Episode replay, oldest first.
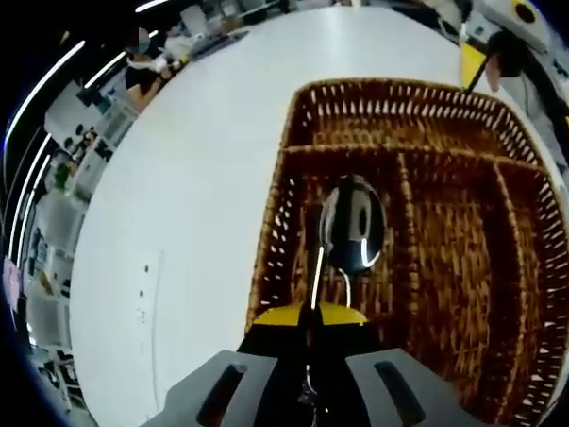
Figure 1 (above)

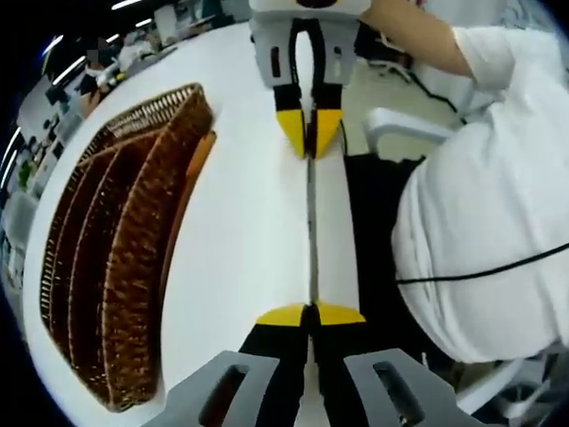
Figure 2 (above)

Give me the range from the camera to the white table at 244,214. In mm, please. I'd say 155 millimeters.
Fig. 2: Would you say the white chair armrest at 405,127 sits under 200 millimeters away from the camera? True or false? False
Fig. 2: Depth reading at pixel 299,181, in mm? Depth: 166 millimeters.
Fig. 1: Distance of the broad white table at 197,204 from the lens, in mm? The broad white table at 197,204 sits about 208 millimeters away.
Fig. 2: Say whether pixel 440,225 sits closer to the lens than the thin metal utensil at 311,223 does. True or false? False
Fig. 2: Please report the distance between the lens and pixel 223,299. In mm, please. Roughly 125 millimeters from the viewpoint.
